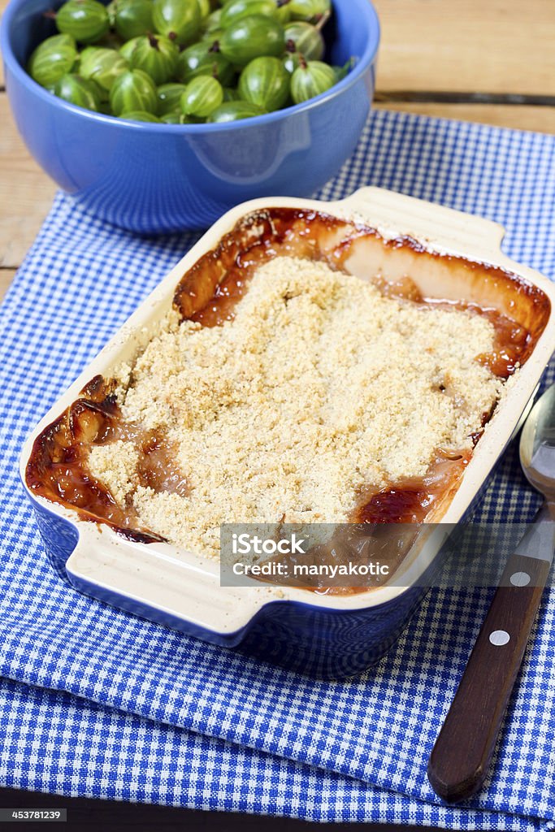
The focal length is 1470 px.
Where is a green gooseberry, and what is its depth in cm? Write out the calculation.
Location: (252, 39)
Opposite edges: (219, 48), (284, 32)
Size in the image = sqrt((284 - 219)^2 + (48 - 32)^2) = 67 px
Physical size ≈ 2.5 cm
Distance from the camera = focal length * physical size / size in the image = 1470 * 2.5 / 67 = 54.9 cm
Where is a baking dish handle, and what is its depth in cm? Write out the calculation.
Location: (423, 221)
Opposite edges: (334, 203), (500, 241)
Size in the image = sqrt((500 - 334)^2 + (241 - 203)^2) = 170 px
Physical size ≈ 6.1 cm
Distance from the camera = focal length * physical size / size in the image = 1470 * 6.1 / 170 = 52.7 cm
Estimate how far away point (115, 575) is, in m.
0.425
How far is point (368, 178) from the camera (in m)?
0.629
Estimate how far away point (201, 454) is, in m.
0.469
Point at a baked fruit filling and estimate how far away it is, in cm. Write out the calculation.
Location: (284, 396)
Opposite edges: (27, 475), (547, 313)
Size in the image = sqrt((547 - 27)^2 + (475 - 313)^2) = 545 px
Physical size ≈ 18.0 cm
Distance from the camera = focal length * physical size / size in the image = 1470 * 18.0 / 545 = 48.6 cm
